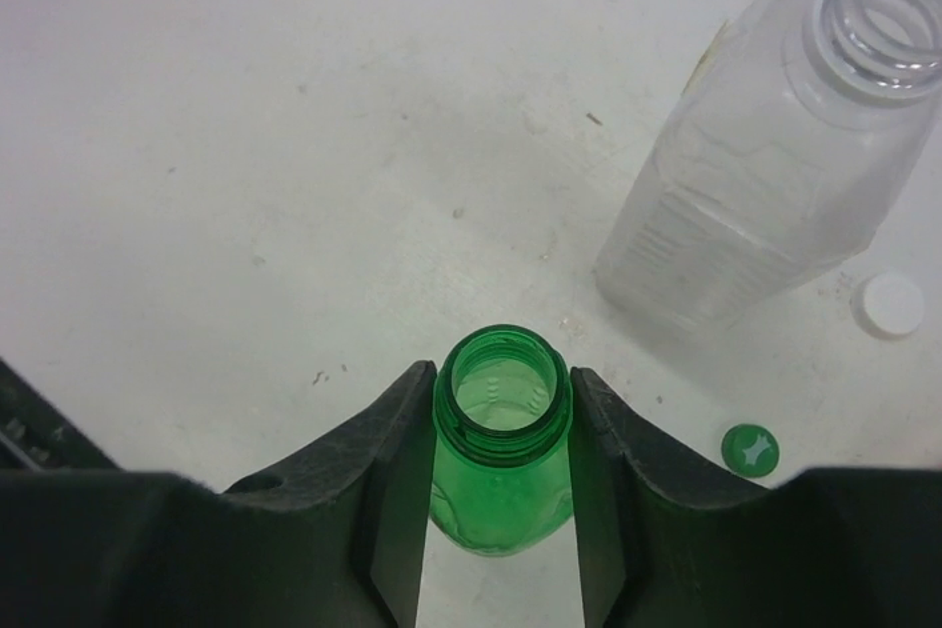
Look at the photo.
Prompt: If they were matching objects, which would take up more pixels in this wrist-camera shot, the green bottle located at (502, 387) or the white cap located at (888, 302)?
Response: The green bottle.

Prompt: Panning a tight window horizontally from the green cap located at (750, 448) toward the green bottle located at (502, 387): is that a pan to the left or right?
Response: Left.

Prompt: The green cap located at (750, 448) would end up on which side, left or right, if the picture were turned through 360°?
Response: Right.

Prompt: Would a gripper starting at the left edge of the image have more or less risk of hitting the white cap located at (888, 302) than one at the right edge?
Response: Less.

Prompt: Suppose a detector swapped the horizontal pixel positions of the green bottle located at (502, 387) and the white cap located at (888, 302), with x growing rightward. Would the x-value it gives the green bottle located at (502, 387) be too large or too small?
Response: Too large.

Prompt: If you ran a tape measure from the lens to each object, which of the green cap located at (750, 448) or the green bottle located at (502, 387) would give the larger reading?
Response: The green cap.

